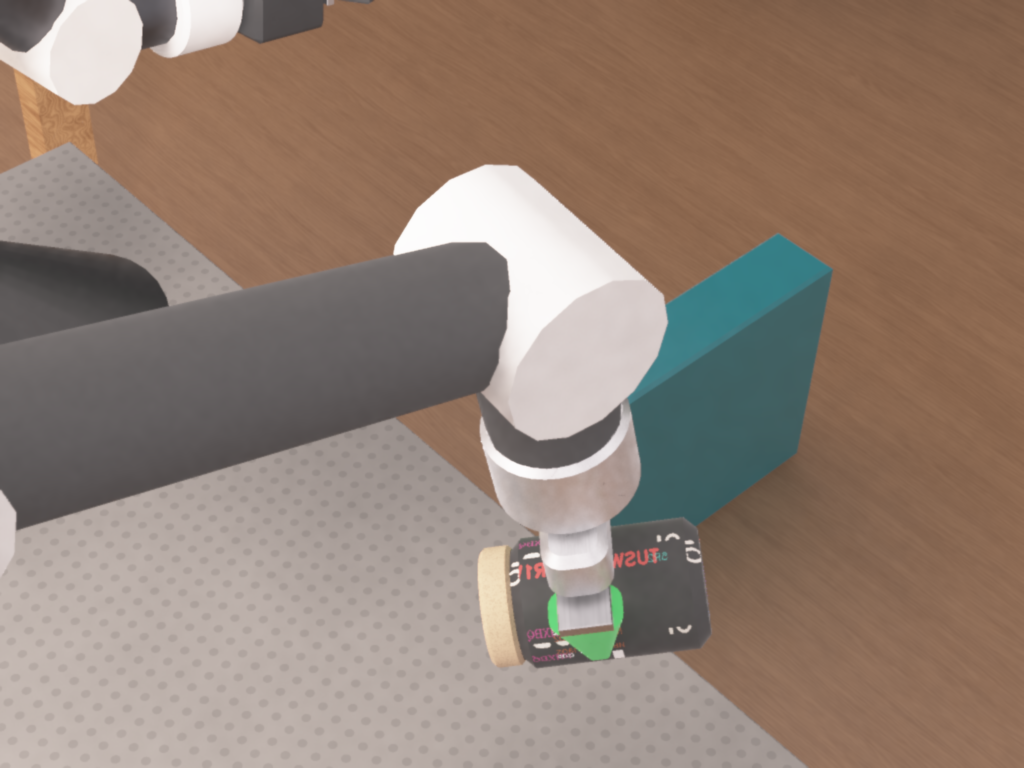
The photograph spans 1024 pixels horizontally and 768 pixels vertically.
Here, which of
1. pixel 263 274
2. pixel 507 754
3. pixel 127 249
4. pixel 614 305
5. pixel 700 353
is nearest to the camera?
pixel 614 305

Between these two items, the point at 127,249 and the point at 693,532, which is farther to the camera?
the point at 127,249

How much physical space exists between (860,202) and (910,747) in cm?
85.9

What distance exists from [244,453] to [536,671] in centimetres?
45.0

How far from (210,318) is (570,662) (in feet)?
1.050

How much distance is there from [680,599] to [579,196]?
1.636m

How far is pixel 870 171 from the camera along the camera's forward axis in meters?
2.498

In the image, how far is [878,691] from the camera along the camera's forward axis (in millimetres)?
1891

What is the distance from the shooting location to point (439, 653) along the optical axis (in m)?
1.053

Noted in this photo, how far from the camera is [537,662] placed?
86.8 cm

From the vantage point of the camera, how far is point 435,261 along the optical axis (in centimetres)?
68.6

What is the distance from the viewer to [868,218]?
2.427m

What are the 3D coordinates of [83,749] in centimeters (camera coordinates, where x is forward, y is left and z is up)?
(100.1, 23.3, -19.9)

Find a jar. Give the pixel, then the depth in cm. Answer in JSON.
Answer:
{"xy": [641, 579], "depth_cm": 84.9}

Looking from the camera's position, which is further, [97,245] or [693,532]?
[97,245]

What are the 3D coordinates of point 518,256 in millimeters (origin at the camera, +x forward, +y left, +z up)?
(698, -2, 48)

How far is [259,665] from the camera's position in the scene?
3.424 feet

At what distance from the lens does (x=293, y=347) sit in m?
0.629
